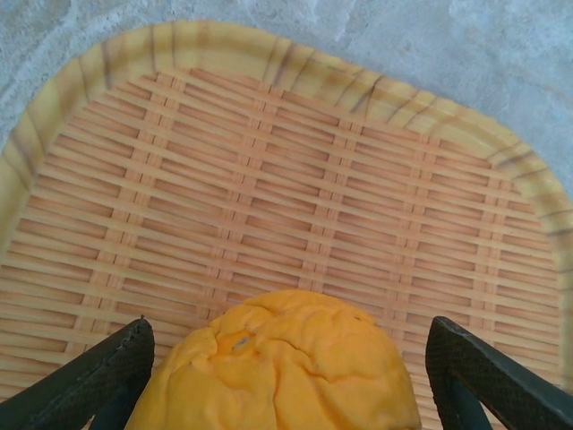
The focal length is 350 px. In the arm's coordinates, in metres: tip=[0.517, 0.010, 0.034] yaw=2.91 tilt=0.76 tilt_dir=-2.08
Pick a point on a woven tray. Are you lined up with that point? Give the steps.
Woven tray: pixel (200, 166)
Spot straight below the gripper: (290, 337)
Error right in the image ≈ -0.026 m
Error up in the image ≈ 0.054 m
Image right, in the arm's axes = (cos(yaw), sin(yaw)) = (cos(2.91), sin(2.91)) = (-0.973, 0.230)
Image up, in the arm's axes = (-sin(yaw), cos(yaw)) = (-0.230, -0.973)
Move = error right × image right + error up × image up = -0.026 × (-0.973, 0.230) + 0.054 × (-0.230, -0.973) = (0.013, -0.059) m
Target = tip + move = (0.517, 0.010) + (0.013, -0.059) = (0.530, -0.049) m
Length of the move = √(0.013² + (-0.059)²) = 0.060 m
Lined up (within 0.02 m)? 0.060 ≥ 0.02, so no
